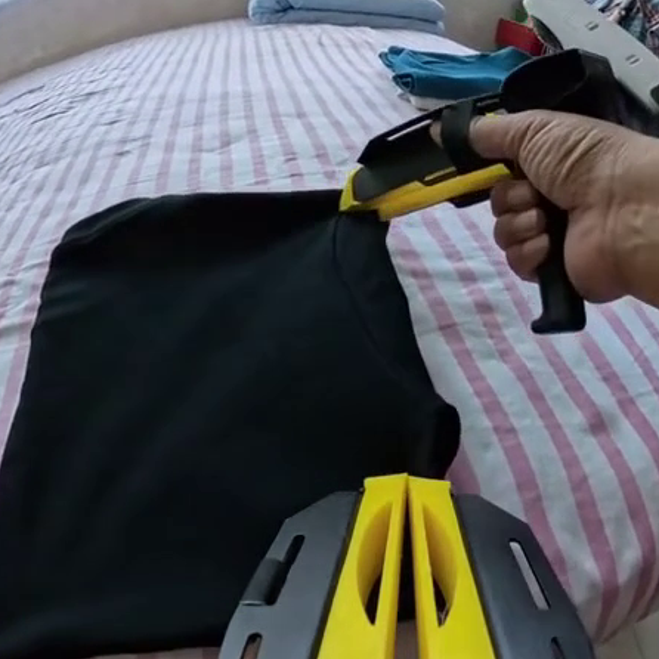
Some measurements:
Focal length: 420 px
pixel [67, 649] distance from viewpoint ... 13.8 cm
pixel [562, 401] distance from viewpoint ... 26.5 cm
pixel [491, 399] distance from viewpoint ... 26.6 cm
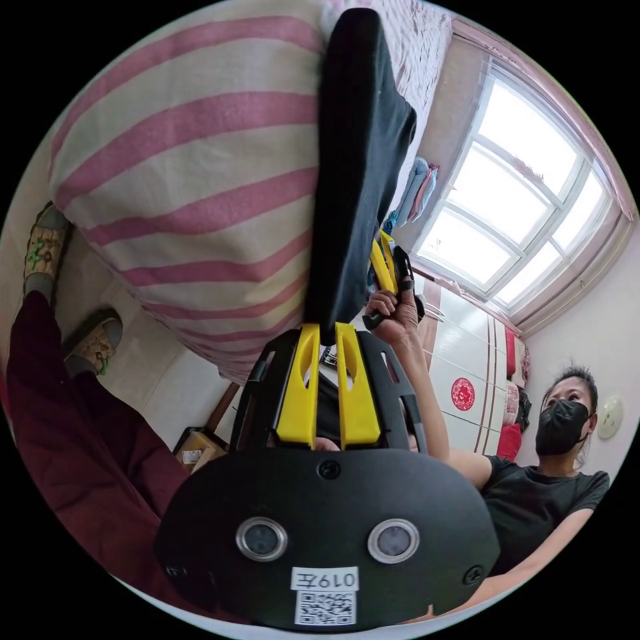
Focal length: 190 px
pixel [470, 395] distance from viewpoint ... 149.6 cm
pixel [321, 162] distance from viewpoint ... 6.9 cm
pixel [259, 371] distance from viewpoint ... 8.6 cm
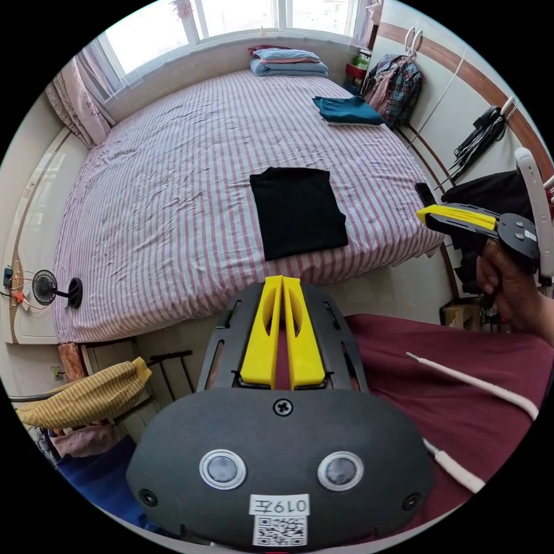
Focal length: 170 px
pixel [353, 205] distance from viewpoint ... 57.6 cm
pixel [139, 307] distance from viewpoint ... 54.4 cm
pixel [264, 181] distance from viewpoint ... 58.4 cm
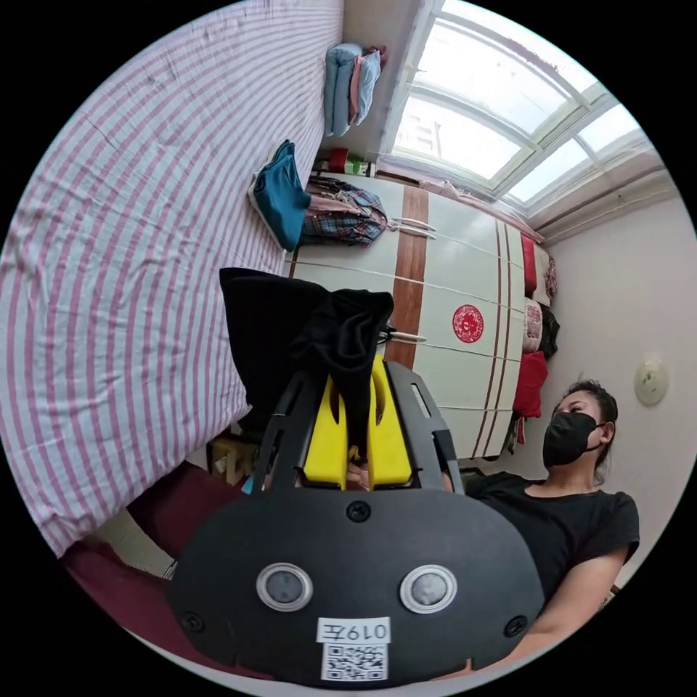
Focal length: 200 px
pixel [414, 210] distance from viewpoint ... 156.7 cm
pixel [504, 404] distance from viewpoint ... 169.2 cm
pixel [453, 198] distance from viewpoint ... 165.9 cm
